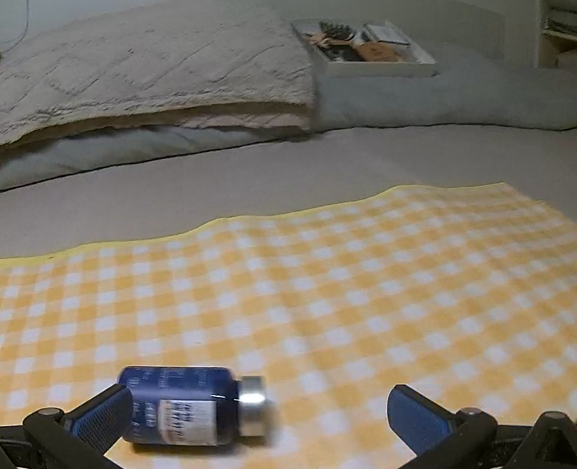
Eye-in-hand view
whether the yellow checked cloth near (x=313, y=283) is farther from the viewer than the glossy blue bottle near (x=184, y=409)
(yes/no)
Yes

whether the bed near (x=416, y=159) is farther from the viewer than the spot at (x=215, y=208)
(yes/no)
Yes

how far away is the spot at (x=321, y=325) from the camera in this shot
Its depth is about 0.325 m.

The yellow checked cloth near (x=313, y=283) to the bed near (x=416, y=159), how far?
Close to 0.434 m.

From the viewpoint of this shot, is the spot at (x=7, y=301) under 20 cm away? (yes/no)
No

